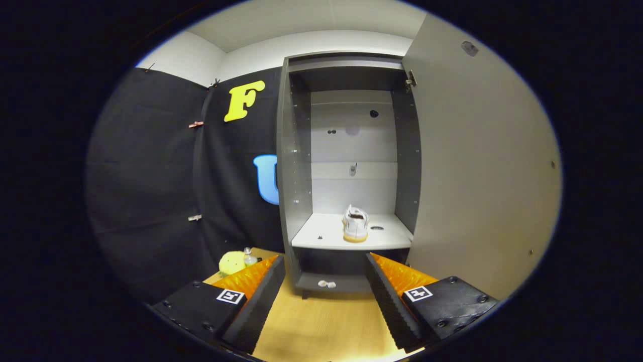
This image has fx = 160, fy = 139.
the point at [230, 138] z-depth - 79 cm.
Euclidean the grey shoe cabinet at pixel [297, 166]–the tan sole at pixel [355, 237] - 29 cm.
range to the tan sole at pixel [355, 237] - 41 cm.
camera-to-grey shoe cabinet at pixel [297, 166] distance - 49 cm.
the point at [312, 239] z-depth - 43 cm.
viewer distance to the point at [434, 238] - 28 cm.
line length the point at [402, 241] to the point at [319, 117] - 60 cm.
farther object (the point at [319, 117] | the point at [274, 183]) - The point at [274, 183].
